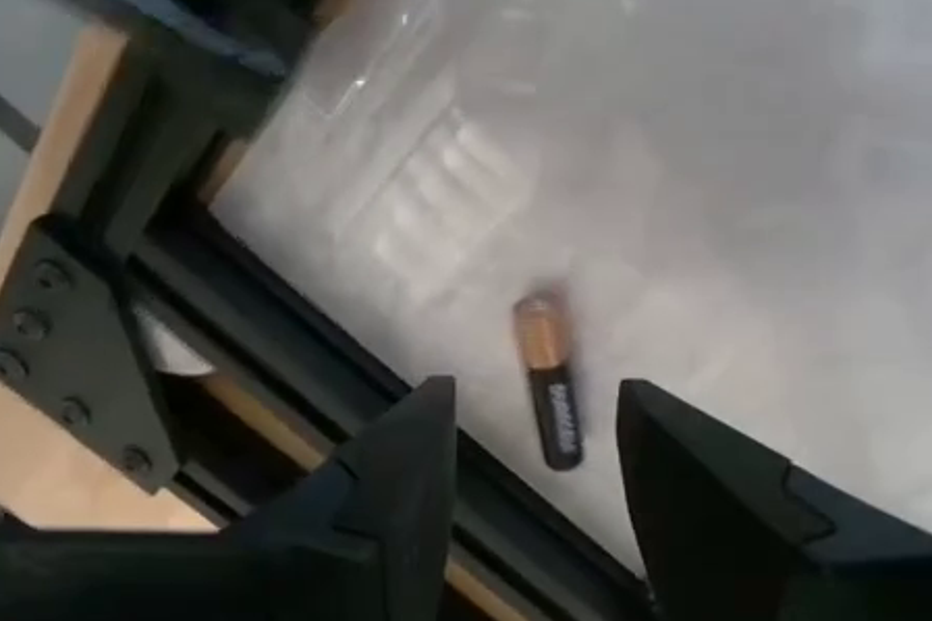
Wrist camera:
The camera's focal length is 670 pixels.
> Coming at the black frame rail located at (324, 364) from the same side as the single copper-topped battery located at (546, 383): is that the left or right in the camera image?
Right
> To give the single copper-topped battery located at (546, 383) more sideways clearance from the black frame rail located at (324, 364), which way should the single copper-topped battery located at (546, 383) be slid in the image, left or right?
Right
